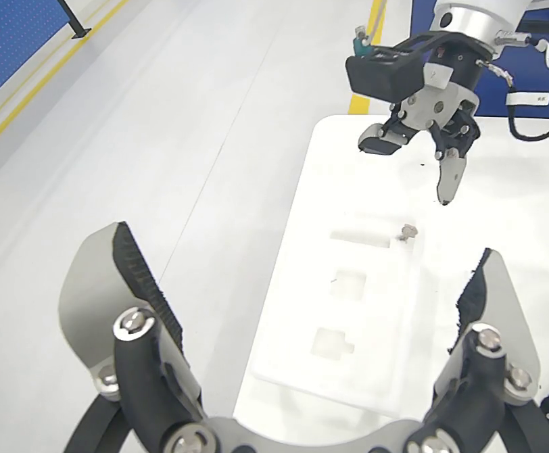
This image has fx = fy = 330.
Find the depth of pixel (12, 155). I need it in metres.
I'd estimate 2.14 metres.
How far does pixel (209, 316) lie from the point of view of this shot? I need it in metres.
The depth is 1.20 metres.
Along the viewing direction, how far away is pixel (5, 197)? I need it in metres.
The depth is 1.91 metres.
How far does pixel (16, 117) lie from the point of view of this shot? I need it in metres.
I'd estimate 2.42 metres.
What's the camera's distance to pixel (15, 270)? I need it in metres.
I'd estimate 1.57 metres.
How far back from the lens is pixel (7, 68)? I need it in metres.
Somewhere near 2.52 metres.
